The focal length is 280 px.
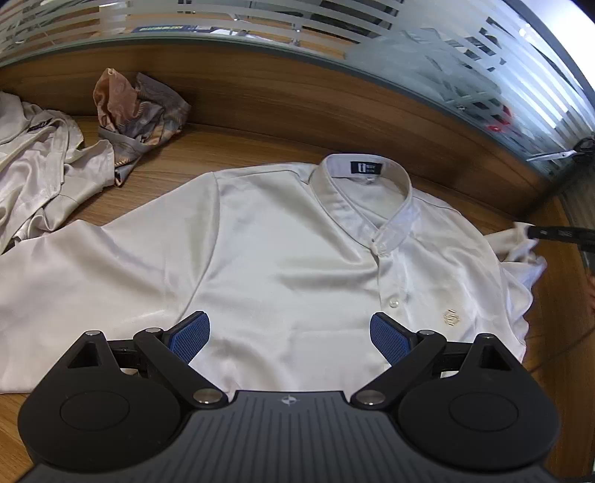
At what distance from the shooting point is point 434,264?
34.9 cm

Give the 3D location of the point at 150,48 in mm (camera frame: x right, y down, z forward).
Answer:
(-189, -266, 263)

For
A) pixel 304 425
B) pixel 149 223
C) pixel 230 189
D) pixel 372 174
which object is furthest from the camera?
pixel 372 174

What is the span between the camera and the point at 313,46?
282mm

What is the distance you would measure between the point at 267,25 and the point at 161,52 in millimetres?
144

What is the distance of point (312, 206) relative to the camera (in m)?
0.34

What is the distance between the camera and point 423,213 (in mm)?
389

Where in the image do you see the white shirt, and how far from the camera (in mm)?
(282, 253), 309 mm

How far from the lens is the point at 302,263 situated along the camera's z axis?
30.8cm

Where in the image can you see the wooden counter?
(238, 148)

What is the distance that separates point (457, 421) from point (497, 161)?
506 millimetres

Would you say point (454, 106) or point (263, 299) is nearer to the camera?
point (263, 299)

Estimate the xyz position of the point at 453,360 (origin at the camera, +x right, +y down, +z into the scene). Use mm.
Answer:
(58, 40, 81)

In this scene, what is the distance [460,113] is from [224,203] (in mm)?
371

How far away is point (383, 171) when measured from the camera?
0.40 metres

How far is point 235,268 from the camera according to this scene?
28.6 cm

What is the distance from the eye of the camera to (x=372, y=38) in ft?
0.86

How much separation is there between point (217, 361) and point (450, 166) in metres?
0.46

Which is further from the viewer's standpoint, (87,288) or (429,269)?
(429,269)
